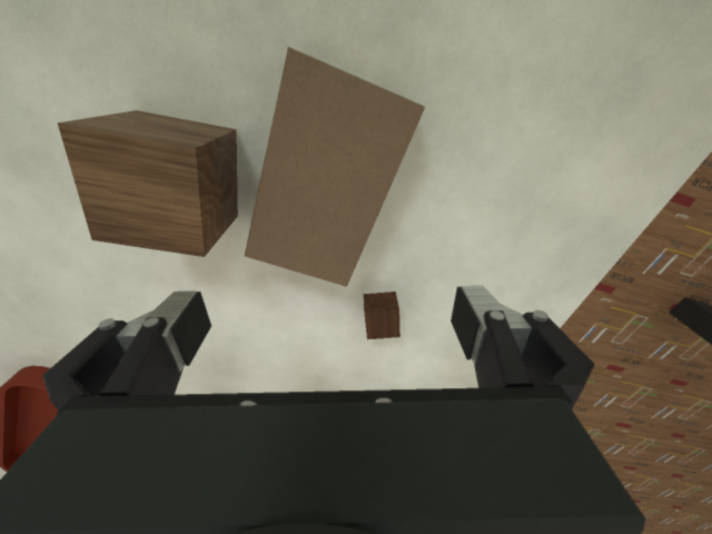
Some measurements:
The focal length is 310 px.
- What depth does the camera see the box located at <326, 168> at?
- Roughly 156 millimetres
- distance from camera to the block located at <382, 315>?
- Roughly 220 millimetres
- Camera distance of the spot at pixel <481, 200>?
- Roughly 199 millimetres
